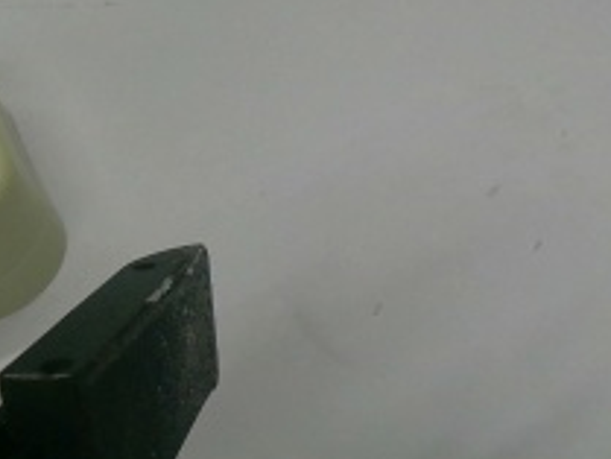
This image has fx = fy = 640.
Operator: How far is the spot at pixel 65,419 from where the picture was taken? Measure in cm.
Robot: 6.8 cm
Operator: What's the z-distance of the spot at pixel 480,270 from the camera? Measure in cm.
Robot: 17.3 cm
Operator: Distance of the spot at pixel 65,419 relative to the spot at pixel 477,220? Measure in cm.
Robot: 13.8 cm
Operator: Where along the depth axis is the spot at pixel 279,214, counting from the camera? Measure in cm.
Robot: 18.6 cm
